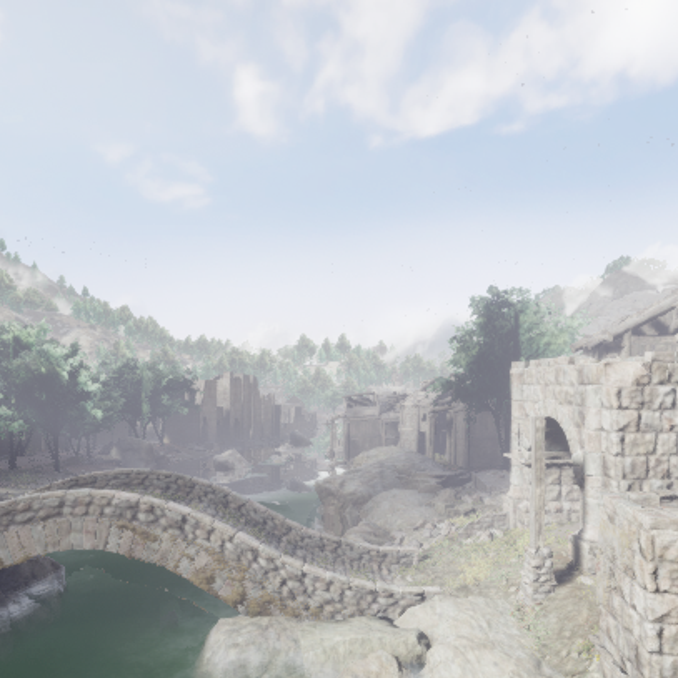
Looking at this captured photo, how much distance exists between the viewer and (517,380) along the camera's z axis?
67.1 ft

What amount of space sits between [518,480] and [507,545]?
9.82ft

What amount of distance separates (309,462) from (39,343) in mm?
43200

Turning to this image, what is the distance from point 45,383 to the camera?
44.8m

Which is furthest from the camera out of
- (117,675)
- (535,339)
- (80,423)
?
(80,423)

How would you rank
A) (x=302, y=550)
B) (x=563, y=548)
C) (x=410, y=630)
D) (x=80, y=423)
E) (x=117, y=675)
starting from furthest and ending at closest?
(x=80, y=423)
(x=302, y=550)
(x=563, y=548)
(x=117, y=675)
(x=410, y=630)

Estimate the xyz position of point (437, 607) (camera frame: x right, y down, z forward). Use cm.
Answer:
(268, 740, 1393)

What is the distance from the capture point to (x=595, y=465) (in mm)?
14565

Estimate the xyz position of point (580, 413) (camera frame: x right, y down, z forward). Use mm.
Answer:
(7271, 2349, 15799)

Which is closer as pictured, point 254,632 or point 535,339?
point 254,632

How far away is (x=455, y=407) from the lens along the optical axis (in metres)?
49.3

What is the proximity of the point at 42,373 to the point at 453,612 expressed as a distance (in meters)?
42.2

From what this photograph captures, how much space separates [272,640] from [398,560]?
644 centimetres

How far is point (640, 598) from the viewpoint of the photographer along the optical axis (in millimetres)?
8614

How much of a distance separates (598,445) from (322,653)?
9.24 metres

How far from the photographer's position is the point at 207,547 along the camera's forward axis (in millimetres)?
14796

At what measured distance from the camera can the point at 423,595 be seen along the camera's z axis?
48.7ft

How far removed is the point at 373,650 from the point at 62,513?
9426 millimetres

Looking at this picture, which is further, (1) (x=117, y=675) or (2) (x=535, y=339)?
(2) (x=535, y=339)

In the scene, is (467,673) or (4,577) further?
(4,577)

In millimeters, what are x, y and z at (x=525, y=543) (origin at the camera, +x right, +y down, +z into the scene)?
(6237, 6939, 17192)

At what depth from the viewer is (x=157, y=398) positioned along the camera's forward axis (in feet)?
220

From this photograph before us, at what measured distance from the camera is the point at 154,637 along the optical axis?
16.3 m
